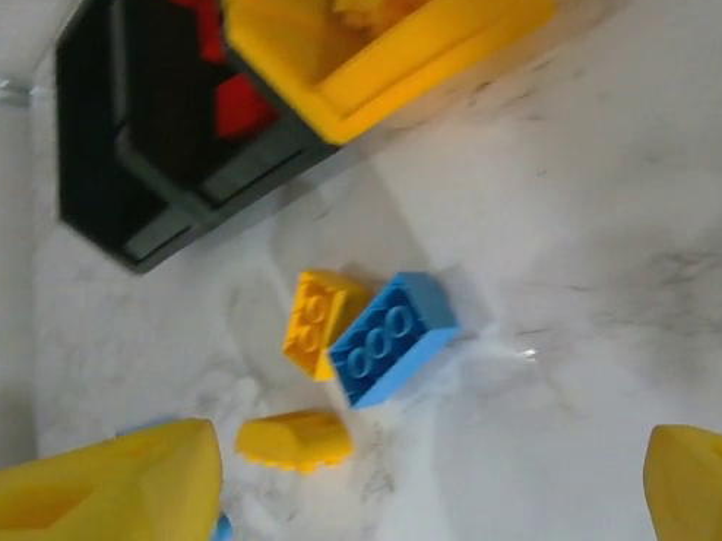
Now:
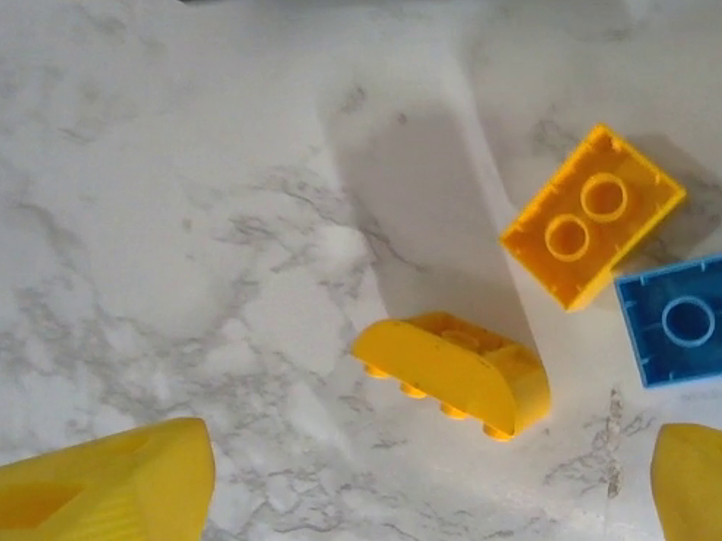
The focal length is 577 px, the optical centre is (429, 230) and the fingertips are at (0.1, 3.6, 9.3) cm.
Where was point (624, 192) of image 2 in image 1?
[323, 302]
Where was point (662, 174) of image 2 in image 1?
[331, 286]
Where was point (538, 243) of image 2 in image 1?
[298, 347]
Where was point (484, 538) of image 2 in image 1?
out of view
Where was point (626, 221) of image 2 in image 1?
[326, 318]
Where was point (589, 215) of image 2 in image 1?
[313, 321]
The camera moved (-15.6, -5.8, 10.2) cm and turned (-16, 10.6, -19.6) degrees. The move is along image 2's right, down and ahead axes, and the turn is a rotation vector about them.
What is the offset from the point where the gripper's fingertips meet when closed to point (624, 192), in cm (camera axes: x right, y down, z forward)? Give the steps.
Same point in image 1: (323, 302)
Lens distortion: small
With the camera's turn undone = (323, 302) rotated by (16, -10.6, 19.6) degrees = (215, 80)
Shift in x = 215 - 624 = -409 px
Pixels from centre = 215 - 429 = -214 px
Depth = (focal length * move right - pixels from centre * move ahead) / shift = (577 * (-15.6) - (-214) * 10.2) / (-409) = (-9001.2 - (-2182.8)) / (-409) = -6818.4 / (-409) = 16.7 cm
Right of the camera = (x - centre x) * depth / focal length = (624 - 429) * 16.7 / 577 = 5.6 cm
Down from the camera = (y - centre y) * depth / focal length = (192 - 230) * 16.7 / 577 = -1.1 cm
From the fingertips = (right, down, depth) - fingertips = (5.6, -1.1, 16.7) - (0.1, 3.6, 9.3) = (5.5, -4.7, 7.4) cm
Would closing now pinch that exact spot? no
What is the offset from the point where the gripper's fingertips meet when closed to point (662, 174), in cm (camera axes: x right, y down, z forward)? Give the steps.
Same point in image 1: (331, 286)
Lens distortion: small
With the camera's turn undone = (331, 286) rotated by (16, -10.6, 19.6) degrees = (229, 66)
Shift in x = 229 - 662 = -433 px
Pixels from centre = 229 - 429 = -200 px
Depth = (focal length * move right - pixels from centre * move ahead) / shift = (577 * (-15.6) - (-200) * 10.2) / (-433) = (-9001.2 - (-2040)) / (-433) = -6961.2 / (-433) = 16.1 cm
Right of the camera = (x - centre x) * depth / focal length = (662 - 429) * 16.1 / 577 = 6.5 cm
Down from the camera = (y - centre y) * depth / focal length = (174 - 230) * 16.1 / 577 = -1.6 cm
From the fingertips = (right, down, depth) - fingertips = (6.5, -1.6, 16.1) - (0.1, 3.6, 9.3) = (6.4, -5.2, 6.8) cm
Would closing now pinch that exact spot? no
